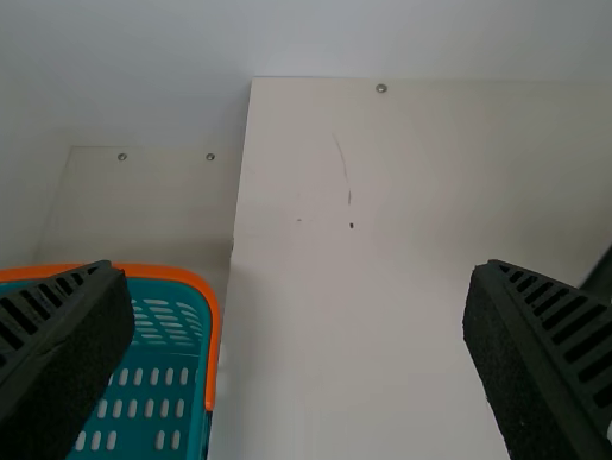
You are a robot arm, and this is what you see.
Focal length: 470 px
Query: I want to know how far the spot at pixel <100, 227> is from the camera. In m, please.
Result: The depth is 0.688 metres.
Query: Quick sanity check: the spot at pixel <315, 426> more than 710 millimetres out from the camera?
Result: No
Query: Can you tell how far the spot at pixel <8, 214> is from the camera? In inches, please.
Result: 24.5 inches, roughly.
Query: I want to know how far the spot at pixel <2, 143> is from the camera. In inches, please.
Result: Around 24.1 inches.
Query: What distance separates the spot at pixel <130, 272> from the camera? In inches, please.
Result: Somewhere near 17.2 inches.
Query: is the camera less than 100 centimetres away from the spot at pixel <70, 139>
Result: Yes
